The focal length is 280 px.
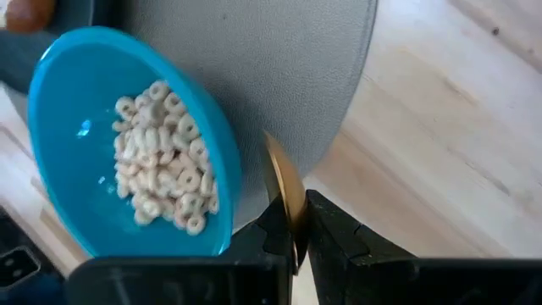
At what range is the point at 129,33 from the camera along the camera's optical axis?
205 millimetres

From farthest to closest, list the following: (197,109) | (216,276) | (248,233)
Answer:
1. (197,109)
2. (248,233)
3. (216,276)

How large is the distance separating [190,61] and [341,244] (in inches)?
6.64

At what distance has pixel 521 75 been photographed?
0.403 ft

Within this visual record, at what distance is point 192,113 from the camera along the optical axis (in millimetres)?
120

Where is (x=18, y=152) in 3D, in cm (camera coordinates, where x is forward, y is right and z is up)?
(33.4, -31.4, 0.1)

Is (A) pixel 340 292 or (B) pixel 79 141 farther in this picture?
(B) pixel 79 141

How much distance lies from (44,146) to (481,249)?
267mm

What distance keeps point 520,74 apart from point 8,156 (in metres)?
0.502

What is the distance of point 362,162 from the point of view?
0.536ft

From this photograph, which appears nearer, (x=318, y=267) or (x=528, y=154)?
(x=318, y=267)

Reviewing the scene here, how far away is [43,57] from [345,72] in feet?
0.548

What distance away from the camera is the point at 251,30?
0.548ft

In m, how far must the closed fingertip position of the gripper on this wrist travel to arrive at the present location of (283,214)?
0.027

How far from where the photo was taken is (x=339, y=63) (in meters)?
0.152

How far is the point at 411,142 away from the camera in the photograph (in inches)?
5.90

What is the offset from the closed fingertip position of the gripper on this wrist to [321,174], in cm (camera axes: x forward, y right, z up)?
(6.7, 1.9, 0.5)

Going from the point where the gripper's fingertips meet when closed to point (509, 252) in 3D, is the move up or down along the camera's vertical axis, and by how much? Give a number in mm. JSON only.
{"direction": "down", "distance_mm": 34}

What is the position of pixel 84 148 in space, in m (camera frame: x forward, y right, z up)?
(0.185, -0.129, 0.003)

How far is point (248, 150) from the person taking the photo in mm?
192

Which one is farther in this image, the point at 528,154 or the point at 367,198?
the point at 367,198

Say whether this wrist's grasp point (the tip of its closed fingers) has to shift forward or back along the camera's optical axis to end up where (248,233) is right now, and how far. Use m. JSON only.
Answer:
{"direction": "back", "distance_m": 0.039}

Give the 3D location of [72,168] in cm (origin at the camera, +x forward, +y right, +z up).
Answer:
(18.5, -13.7, -1.0)

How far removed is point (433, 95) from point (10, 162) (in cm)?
46.9

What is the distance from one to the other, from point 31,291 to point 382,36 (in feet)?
1.586

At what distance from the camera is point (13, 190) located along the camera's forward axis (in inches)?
14.53

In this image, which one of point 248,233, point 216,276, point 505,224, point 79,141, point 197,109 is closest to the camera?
point 216,276
